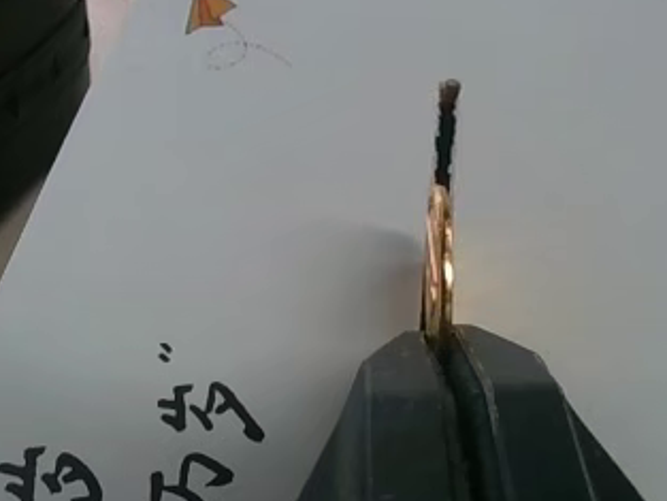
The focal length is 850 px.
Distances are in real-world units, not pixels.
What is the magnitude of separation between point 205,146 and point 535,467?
0.089 metres

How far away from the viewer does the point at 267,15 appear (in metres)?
0.160

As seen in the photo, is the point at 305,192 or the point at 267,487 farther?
the point at 305,192

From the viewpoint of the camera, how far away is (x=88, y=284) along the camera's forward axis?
12.3 centimetres

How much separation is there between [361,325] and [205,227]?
30 millimetres

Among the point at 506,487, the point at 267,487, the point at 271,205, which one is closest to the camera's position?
the point at 506,487

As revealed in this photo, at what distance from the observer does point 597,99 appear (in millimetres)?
139

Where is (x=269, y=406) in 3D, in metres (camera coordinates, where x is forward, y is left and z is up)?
(0.107, 0.008, -0.020)

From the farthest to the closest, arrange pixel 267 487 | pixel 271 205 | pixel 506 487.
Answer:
pixel 271 205
pixel 267 487
pixel 506 487

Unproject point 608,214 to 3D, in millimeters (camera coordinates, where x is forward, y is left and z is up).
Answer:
(124, -41, 5)

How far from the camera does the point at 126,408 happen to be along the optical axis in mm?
108

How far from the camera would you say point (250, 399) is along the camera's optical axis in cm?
10.8

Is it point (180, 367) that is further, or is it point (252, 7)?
point (252, 7)

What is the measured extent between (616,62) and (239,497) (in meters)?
0.097

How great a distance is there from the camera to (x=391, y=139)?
136 mm

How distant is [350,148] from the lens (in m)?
0.136

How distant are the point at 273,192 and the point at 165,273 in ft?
0.070

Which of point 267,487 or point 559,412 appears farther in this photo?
point 267,487

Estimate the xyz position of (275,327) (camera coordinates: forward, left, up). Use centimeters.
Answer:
(11.5, 0.8, -1.1)

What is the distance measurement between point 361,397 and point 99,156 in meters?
0.081

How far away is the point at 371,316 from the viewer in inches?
4.53

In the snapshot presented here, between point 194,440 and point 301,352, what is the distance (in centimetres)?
1.8

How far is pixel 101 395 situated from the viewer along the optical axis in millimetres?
110
